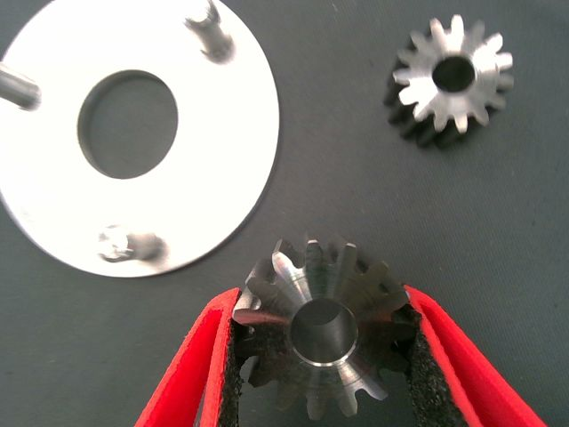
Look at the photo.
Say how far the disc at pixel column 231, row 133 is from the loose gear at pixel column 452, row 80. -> 0.094 metres
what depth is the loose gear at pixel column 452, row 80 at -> 0.137 metres
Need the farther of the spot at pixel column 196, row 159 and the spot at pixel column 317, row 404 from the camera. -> the spot at pixel column 196, row 159
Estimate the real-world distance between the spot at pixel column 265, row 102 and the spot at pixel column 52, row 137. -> 0.100 metres
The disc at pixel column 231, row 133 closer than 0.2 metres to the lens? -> yes
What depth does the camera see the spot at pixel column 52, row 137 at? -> 0.157 metres
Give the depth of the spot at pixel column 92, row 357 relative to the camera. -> 0.156 metres
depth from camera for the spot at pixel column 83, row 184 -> 0.155 metres
